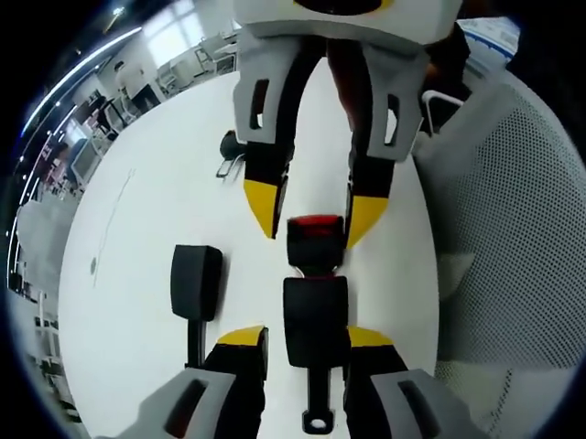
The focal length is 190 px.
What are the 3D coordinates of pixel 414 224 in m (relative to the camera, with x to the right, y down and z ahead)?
(0.116, -0.007, 0.175)

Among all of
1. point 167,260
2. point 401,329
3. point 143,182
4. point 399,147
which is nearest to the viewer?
point 399,147

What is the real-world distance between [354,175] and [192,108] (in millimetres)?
478

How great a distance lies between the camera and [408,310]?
0.146 meters

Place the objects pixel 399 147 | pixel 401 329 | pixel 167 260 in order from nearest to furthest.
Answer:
pixel 399 147 < pixel 401 329 < pixel 167 260

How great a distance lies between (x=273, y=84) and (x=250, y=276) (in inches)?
6.27

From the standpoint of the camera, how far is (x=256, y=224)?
198 mm

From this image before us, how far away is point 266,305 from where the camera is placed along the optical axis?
6.53 inches

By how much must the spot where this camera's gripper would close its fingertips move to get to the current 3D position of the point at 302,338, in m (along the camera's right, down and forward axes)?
(-0.002, 0.021, 0.013)

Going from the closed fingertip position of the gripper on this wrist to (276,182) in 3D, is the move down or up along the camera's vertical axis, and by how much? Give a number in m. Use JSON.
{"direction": "up", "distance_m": 0.088}

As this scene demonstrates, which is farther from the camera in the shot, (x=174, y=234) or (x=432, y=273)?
(x=174, y=234)

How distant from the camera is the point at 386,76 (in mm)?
62

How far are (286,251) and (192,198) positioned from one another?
0.151 meters

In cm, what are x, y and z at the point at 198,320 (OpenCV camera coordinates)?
(-9.8, 8.5, 15.2)

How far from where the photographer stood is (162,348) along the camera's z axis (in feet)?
0.511

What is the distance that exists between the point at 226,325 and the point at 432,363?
0.204 m

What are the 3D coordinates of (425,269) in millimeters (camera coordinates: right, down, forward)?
(120, 36, 157)

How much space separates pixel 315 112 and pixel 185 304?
307 millimetres

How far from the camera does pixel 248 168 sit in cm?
10.8

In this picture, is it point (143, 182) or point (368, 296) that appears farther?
point (143, 182)

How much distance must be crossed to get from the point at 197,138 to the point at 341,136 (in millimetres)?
251

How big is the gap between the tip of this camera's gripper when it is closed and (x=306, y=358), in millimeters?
40

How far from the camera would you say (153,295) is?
0.183m

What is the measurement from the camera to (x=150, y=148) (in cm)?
31.9

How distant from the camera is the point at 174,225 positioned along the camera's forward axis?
21.6 centimetres

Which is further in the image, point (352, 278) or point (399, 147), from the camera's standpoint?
point (352, 278)

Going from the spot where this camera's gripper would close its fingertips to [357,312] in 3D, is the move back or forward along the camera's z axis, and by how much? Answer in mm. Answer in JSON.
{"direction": "forward", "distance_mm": 38}
